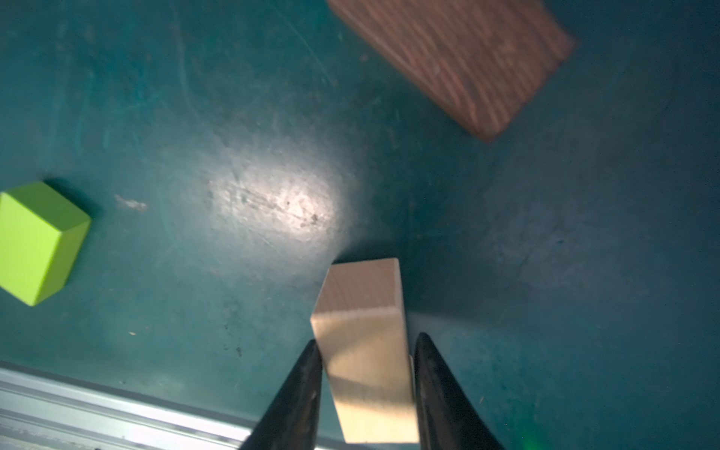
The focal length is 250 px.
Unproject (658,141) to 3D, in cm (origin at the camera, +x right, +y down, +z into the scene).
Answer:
(9.5, -1.9, 8.1)

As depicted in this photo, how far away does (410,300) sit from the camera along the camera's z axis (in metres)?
0.11

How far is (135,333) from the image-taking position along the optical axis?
13.6 cm

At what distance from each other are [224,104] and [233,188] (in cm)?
2.9

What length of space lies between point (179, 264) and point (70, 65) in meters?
0.08

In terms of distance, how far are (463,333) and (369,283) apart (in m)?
0.06

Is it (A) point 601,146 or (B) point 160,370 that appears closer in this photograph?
(A) point 601,146

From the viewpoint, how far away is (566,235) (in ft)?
0.31

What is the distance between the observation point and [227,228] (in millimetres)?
108

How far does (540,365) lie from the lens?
11.5 cm

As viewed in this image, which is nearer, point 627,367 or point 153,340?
point 627,367

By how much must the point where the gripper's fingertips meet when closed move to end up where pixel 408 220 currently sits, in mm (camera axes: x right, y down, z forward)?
(19, -45, 4)

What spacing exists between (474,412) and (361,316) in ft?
0.12

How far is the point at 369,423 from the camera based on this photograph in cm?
9.2

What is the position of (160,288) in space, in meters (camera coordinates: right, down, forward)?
(-0.099, 0.038, 0.123)

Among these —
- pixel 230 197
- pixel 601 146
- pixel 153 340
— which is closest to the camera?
pixel 601 146

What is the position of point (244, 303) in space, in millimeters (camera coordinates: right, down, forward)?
(-57, 43, 121)

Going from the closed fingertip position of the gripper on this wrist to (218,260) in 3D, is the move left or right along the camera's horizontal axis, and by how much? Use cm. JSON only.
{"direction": "left", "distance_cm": 6.4}

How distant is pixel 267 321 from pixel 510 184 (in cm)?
12.1

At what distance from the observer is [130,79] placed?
0.300 feet

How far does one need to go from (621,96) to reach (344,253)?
0.10 metres

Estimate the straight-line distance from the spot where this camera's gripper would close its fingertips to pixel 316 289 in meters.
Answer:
0.03

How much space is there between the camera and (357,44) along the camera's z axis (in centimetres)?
8.1

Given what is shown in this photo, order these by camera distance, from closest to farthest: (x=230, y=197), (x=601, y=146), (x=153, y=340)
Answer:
(x=601, y=146)
(x=230, y=197)
(x=153, y=340)

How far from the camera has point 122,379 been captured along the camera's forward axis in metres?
0.15

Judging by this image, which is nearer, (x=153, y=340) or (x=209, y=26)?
(x=209, y=26)

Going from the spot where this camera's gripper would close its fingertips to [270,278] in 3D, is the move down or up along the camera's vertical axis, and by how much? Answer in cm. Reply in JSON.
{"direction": "up", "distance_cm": 2.0}
